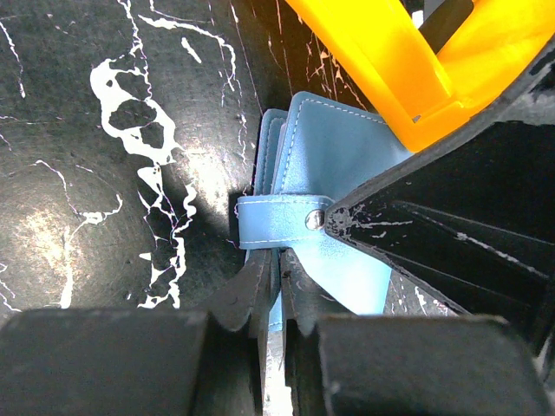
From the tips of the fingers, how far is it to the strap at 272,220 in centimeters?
1.9 cm
